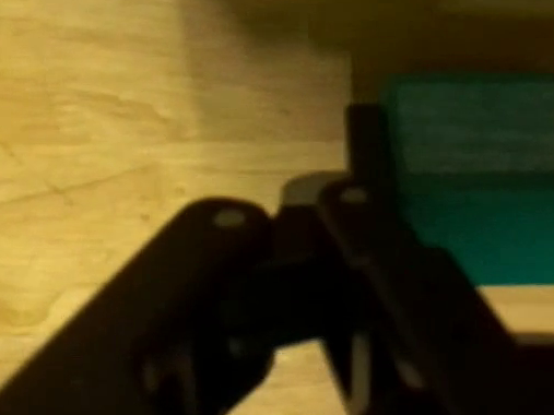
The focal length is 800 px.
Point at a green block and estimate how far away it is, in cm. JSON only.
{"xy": [502, 178], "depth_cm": 13.2}
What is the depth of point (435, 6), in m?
0.15
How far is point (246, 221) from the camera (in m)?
0.12
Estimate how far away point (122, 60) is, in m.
0.15
